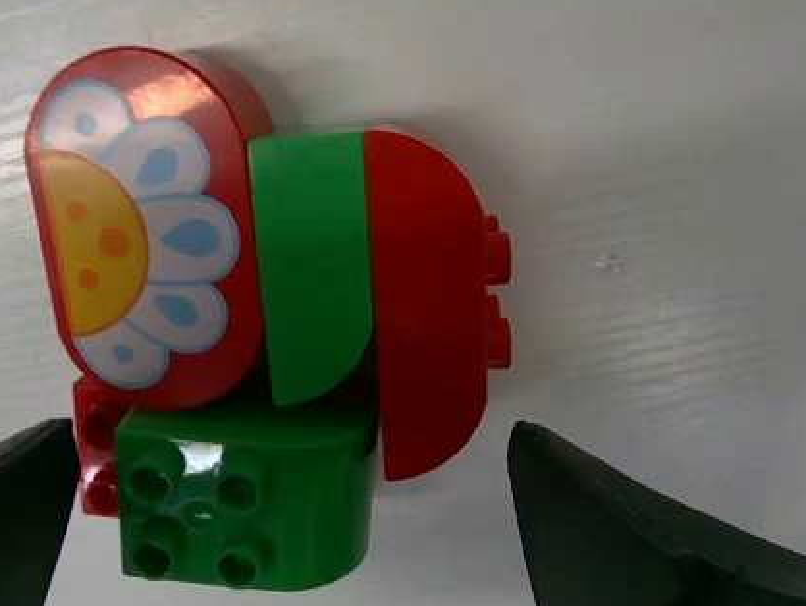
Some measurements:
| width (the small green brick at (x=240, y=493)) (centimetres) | 4.6 |
